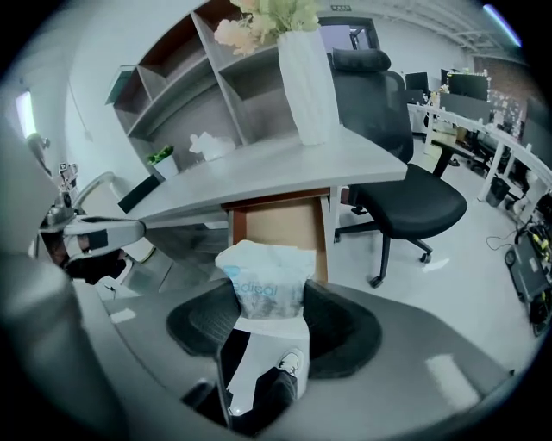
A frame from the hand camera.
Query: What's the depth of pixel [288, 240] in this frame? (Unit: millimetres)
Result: 270 mm.
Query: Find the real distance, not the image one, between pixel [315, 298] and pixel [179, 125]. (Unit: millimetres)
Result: 799 mm.
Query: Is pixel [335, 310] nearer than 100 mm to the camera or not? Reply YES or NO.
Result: YES.
